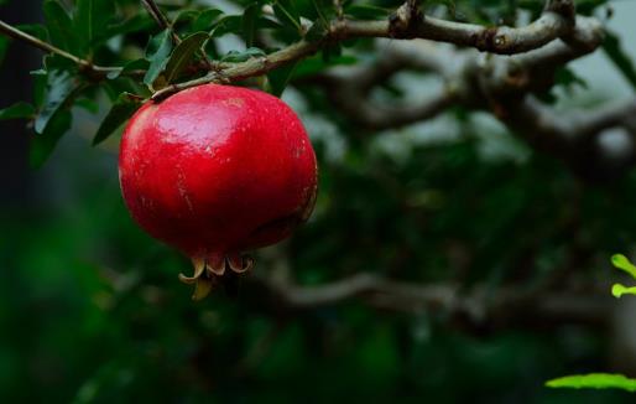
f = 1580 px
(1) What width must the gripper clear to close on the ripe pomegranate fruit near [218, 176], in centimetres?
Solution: 8.8 centimetres.
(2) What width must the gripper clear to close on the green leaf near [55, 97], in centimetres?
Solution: 1.1 centimetres.
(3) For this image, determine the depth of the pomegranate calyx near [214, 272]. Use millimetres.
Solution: 669 millimetres.
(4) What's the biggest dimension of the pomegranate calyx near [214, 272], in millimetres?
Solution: 30 millimetres.
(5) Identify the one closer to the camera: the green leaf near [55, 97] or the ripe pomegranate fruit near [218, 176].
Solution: The ripe pomegranate fruit.
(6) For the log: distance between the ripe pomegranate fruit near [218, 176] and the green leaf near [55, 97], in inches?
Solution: 6.0 inches.
